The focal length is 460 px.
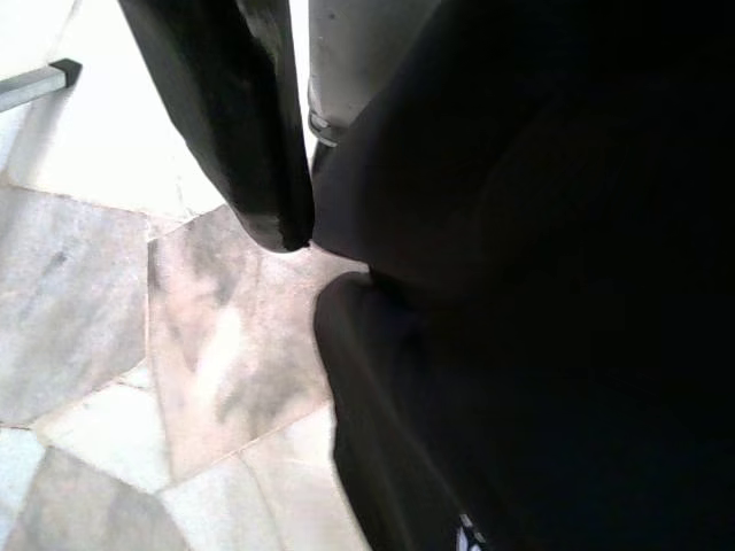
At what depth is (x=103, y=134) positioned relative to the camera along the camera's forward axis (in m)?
0.607

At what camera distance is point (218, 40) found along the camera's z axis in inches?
2.34

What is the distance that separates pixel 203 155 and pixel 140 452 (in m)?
0.698

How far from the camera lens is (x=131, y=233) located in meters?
0.618

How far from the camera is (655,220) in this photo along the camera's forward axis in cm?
6.3

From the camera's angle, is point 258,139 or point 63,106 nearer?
point 258,139

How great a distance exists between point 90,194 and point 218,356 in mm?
280

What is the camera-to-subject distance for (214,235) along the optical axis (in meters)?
0.623

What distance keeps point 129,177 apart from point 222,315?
22.5 cm

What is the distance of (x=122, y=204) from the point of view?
0.614 m

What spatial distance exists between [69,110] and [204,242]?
25.0 centimetres

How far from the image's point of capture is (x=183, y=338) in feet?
2.069

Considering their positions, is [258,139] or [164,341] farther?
[164,341]

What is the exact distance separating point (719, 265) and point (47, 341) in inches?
29.95

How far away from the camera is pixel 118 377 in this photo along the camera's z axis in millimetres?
636

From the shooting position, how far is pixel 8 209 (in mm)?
606

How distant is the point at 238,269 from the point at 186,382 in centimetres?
17.7

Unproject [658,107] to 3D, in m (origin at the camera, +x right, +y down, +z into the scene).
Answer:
(0.040, -0.024, 0.061)

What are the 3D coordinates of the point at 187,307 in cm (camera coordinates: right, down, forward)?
(-24.9, 3.4, 62.7)

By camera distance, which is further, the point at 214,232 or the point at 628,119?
the point at 214,232

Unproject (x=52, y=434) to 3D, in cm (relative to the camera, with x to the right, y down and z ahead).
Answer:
(-45.3, 21.9, 64.5)
